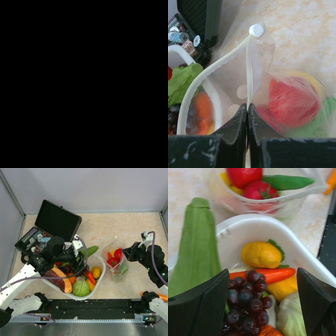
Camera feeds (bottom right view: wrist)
1. Relative to the hand, does the long green pod at column 197, row 250 fall on the left or right? Format: JSON
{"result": "left"}
2. How far to go forward till I'm level with the long green pod at column 197, row 250 in cm? Format: JSON
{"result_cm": 4.4}
